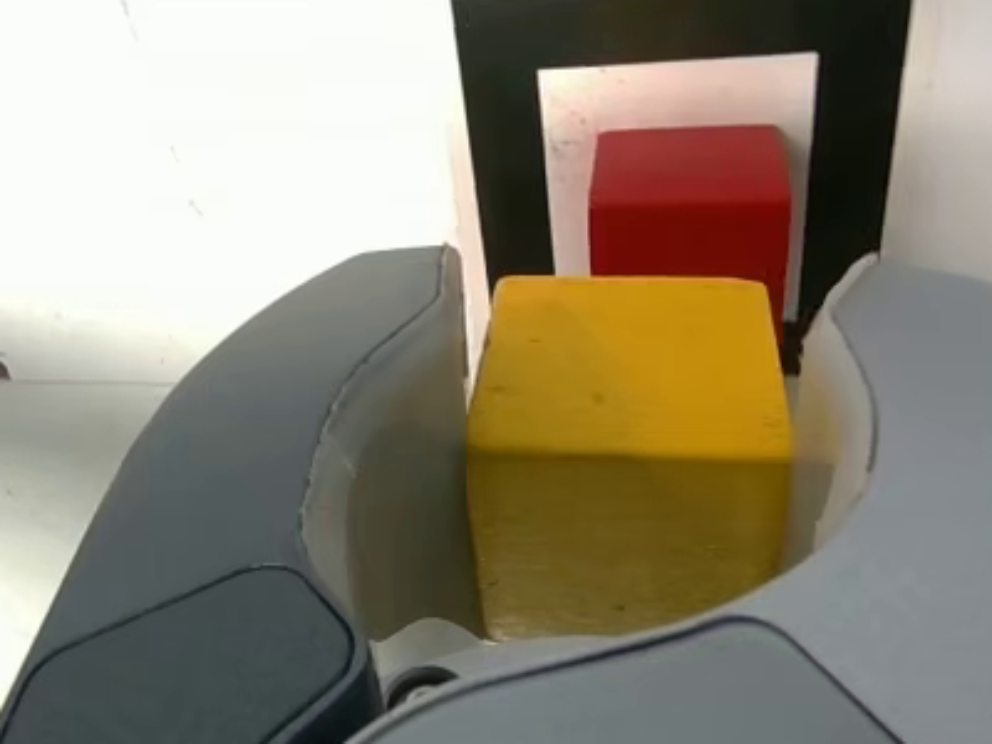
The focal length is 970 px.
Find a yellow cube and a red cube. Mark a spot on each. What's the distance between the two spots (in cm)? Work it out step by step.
Yellow cube: pixel (628, 430), depth ≈ 11.1 cm
Red cube: pixel (695, 197), depth ≈ 19.4 cm
Gap in the image plane ≈ 4.8 cm
Depth gap = 19.4 - 11.1 = 8.3 cm
Total distance = √(gap in the image plane² + depth gap²) = √(4.8² + 8.3²) = 9.6 cm
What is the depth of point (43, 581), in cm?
37.4
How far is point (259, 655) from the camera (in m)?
0.069
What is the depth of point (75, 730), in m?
0.066
